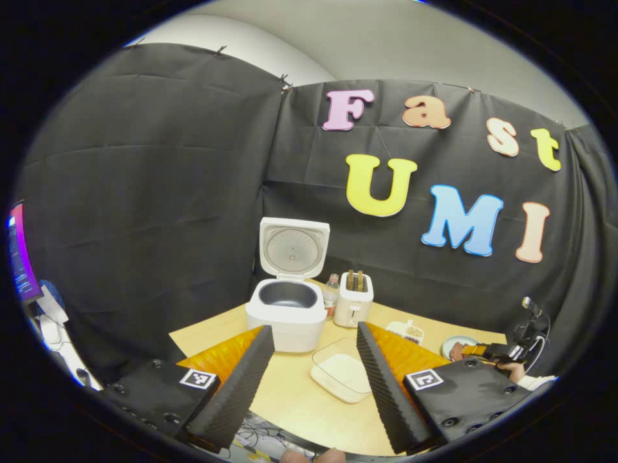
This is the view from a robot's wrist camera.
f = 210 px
the white rice cooker located at (288,309) camera depth (inches): 24
camera range to the white toaster located at (353,299) (inches): 28
less depth (point (337,290) vs point (345,265)): point (337,290)
